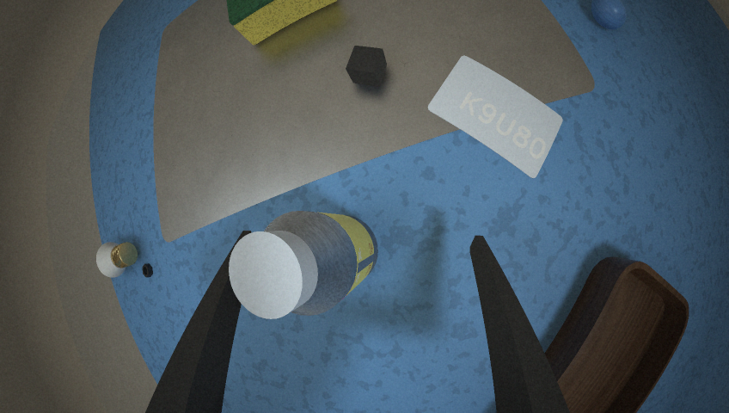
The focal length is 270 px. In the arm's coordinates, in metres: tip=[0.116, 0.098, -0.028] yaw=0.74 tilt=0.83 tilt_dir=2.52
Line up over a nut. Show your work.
Nut: at (147, 270)
Spot straight below the gripper: (379, 236)
Offset right in the image ≈ -0.240 m
Offset up in the image ≈ -0.051 m
Image right, in the arm's axes = (cos(yaw), sin(yaw)) = (cos(0.74), sin(0.74)) = (0.738, 0.674)
Image up, in the arm's axes = (-sin(yaw), cos(yaw)) = (-0.674, 0.738)
Move = offset right × image right + offset up × image up = -0.240 × (0.738, 0.674) + (-0.051) × (-0.674, 0.738) = (-0.143, -0.199) m
Target = tip + move = (0.116, 0.098) + (-0.143, -0.199) = (-0.027, -0.101) m
Length of the move = √((-0.143)² + (-0.199)²) = 0.245 m
Lined up before the move (within 0.02 m)? 0.245 ≥ 0.02, so no
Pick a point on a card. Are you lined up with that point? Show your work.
Card: at (498, 114)
Spot straight below the gripper: (379, 236)
Offset right in the image ≈ 0.080 m
Offset up in the image ≈ 0.081 m
Image right, in the arm's axes = (cos(yaw), sin(yaw)) = (cos(0.74), sin(0.74)) = (0.738, 0.674)
Image up, in the arm's axes = (-sin(yaw), cos(yaw)) = (-0.674, 0.738)
Move = offset right × image right + offset up × image up = 0.080 × (0.738, 0.674) + 0.081 × (-0.674, 0.738) = (0.004, 0.114) m
Target = tip + move = (0.116, 0.098) + (0.004, 0.114) = (0.120, 0.212) m
Length of the move = √(0.004² + 0.114²) = 0.114 m
Lined up (within 0.02 m)? 0.114 ≥ 0.02, so no
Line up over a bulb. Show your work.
Bulb: at (115, 258)
Spot straight below the gripper: (379, 236)
Offset right in the image ≈ -0.269 m
Offset up in the image ≈ -0.040 m
Image right, in the arm's axes = (cos(yaw), sin(yaw)) = (cos(0.74), sin(0.74)) = (0.738, 0.674)
Image up, in the arm's axes = (-sin(yaw), cos(yaw)) = (-0.674, 0.738)
Move = offset right × image right + offset up × image up = -0.269 × (0.738, 0.674) + (-0.040) × (-0.674, 0.738) = (-0.172, -0.211) m
Target = tip + move = (0.116, 0.098) + (-0.172, -0.211) = (-0.056, -0.113) m
Length of the move = √((-0.172)² + (-0.211)²) = 0.272 m
Lined up before the move (within 0.02 m)? 0.272 ≥ 0.02, so no
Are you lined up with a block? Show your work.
Block: at (366, 65)
Spot straight below the gripper: (379, 236)
Offset right in the image ≈ -0.006 m
Offset up in the image ≈ 0.109 m
Image right, in the arm's axes = (cos(yaw), sin(yaw)) = (cos(0.74), sin(0.74)) = (0.738, 0.674)
Image up, in the arm's axes = (-sin(yaw), cos(yaw)) = (-0.674, 0.738)
Move = offset right × image right + offset up × image up = -0.006 × (0.738, 0.674) + 0.109 × (-0.674, 0.738) = (-0.078, 0.076) m
Target = tip + move = (0.116, 0.098) + (-0.078, 0.076) = (0.038, 0.174) m
Length of the move = √((-0.078)² + 0.076²) = 0.109 m
Lined up (within 0.02 m)? 0.109 ≥ 0.02, so no
